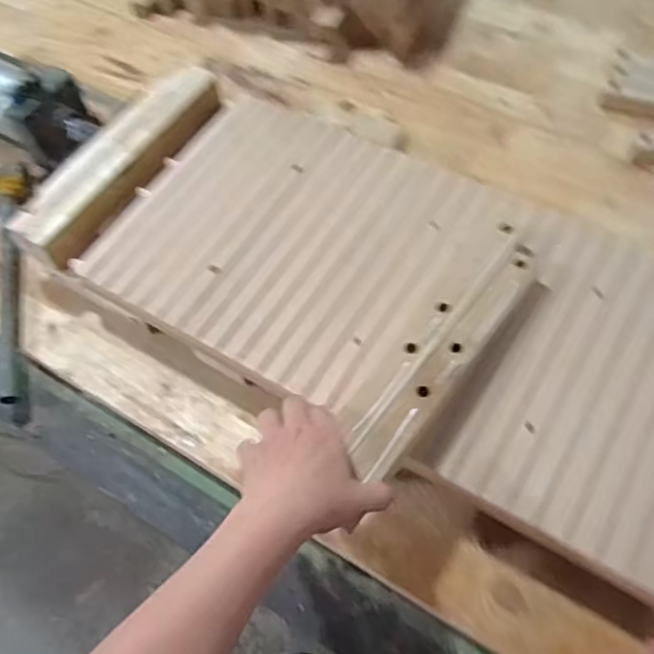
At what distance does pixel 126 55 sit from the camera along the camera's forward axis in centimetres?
97.5

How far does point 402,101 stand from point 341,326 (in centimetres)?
40.6

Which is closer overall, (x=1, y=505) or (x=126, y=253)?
(x=126, y=253)

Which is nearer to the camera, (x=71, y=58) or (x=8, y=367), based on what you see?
(x=8, y=367)

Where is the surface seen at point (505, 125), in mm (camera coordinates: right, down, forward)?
(229, -260, 831)

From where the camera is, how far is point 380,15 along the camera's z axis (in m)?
0.86

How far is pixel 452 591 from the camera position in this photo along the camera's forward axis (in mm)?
551

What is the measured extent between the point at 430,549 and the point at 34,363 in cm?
47.4

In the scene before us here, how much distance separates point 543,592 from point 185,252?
0.48 m

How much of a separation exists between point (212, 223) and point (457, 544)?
1.370 ft

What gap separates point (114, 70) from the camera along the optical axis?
960mm

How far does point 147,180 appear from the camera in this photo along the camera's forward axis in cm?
73.7

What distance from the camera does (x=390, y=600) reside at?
56.9 centimetres

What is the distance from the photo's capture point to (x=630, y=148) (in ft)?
2.58

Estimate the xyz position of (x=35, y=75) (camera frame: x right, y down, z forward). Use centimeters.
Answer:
(-34.8, -29.9, 74.7)

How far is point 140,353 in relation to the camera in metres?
0.70

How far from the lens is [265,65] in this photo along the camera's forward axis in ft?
3.07

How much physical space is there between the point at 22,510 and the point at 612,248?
4.439 ft

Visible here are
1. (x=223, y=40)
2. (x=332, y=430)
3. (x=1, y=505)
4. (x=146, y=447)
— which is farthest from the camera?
(x=1, y=505)

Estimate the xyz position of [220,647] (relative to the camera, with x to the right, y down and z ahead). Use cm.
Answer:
(-6.1, 18.3, 35.3)

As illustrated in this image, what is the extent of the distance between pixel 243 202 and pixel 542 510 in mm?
441

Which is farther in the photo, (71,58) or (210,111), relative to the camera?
(71,58)

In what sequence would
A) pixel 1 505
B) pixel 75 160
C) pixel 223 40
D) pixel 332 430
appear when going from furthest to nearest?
pixel 1 505
pixel 223 40
pixel 75 160
pixel 332 430
